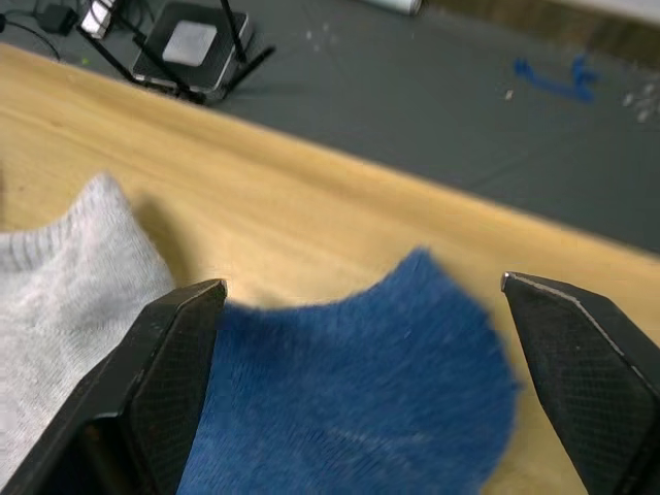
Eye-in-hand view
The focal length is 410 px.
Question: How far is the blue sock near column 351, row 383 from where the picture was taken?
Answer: About 4.7 inches

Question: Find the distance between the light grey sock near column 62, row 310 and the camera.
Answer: About 5.9 inches

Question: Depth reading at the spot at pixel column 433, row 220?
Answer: About 6.2 inches

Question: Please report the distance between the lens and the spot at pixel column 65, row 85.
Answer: About 8.1 inches

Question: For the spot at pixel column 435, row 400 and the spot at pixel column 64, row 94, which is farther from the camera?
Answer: The spot at pixel column 64, row 94

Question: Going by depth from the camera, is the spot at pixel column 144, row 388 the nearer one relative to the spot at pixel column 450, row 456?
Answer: Yes

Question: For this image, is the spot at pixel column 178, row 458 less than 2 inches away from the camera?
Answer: No

